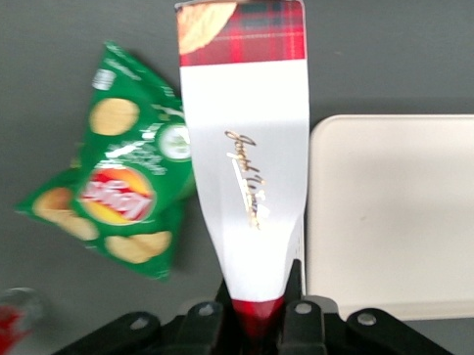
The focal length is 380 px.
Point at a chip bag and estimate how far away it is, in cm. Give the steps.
Pixel: (121, 194)
Endpoints: (89, 246), (173, 93)
Span in pixels = sqrt((173 - 89)^2 + (246 - 93)^2) = 175 px
Physical span ≈ 17.1 cm
Depth = focal length * physical span / span in pixels = 380 * 17.1 / 175 = 37.1 cm
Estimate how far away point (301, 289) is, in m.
0.132
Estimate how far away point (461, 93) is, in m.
0.439
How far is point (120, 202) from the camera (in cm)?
34.3
